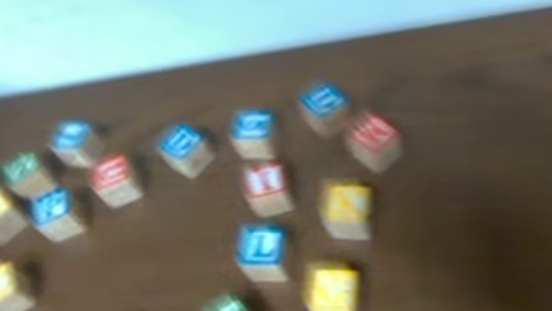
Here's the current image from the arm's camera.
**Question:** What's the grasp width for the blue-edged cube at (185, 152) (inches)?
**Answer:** 1.9 in

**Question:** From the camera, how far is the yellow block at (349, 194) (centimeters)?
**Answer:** 42.9 cm

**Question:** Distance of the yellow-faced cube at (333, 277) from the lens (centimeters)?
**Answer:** 39.0 cm

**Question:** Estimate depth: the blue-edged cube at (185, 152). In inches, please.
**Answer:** 19.1 in

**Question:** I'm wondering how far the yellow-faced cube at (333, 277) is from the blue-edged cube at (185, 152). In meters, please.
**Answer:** 0.183 m

